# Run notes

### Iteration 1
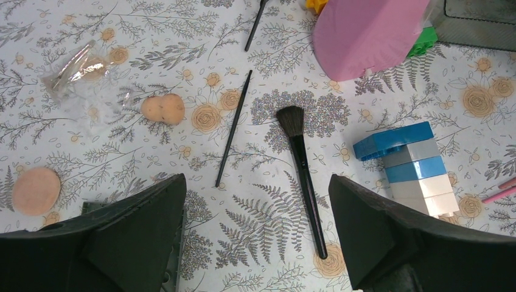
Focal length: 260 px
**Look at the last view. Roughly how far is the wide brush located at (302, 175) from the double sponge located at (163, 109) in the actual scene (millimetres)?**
About 187mm.


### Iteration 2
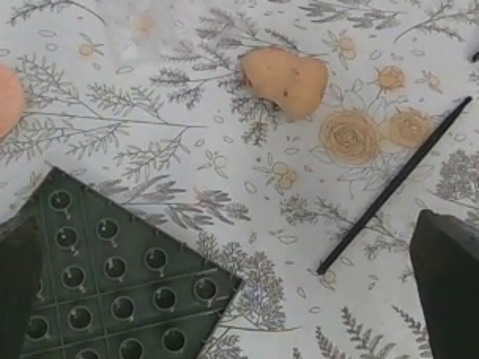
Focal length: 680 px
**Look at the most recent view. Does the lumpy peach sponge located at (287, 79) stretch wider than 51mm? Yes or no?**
No.

